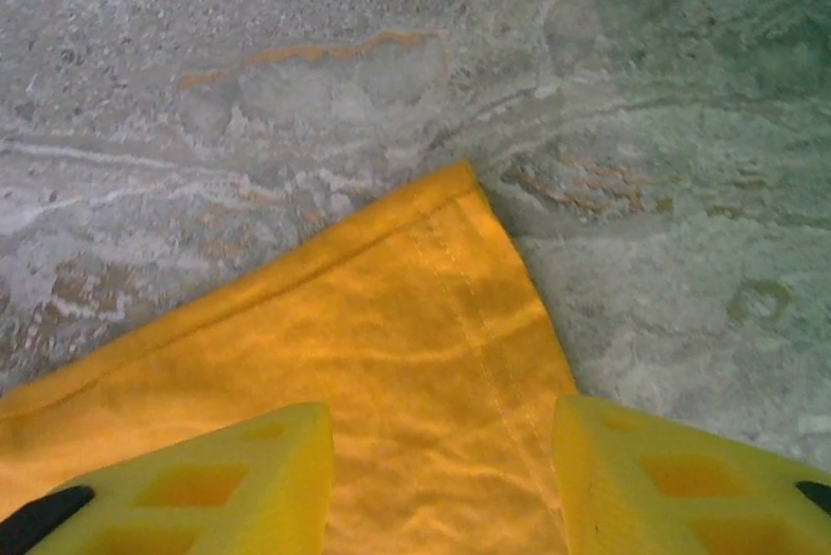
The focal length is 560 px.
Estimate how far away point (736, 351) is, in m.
0.138
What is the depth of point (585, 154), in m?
0.134
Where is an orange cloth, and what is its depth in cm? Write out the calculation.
Location: (403, 319)
Opposite edges: (81, 361), (563, 361)
Span in the image = 563 - 81 = 482 px
Actual span ≈ 13.1 cm
Depth = focal length × actual span / span in the image = 560 × 13.1 / 482 = 15.2 cm
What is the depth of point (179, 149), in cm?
14.5
